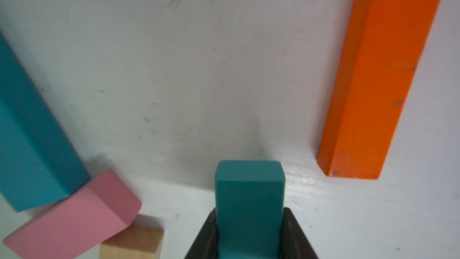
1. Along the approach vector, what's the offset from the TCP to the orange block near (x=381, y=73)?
About 1.6 centimetres.
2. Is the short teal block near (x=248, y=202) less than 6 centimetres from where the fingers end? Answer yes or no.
Yes.
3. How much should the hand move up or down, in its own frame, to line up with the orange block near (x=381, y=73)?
Up 6.7 centimetres.
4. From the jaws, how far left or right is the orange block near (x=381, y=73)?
Right 5.7 centimetres.
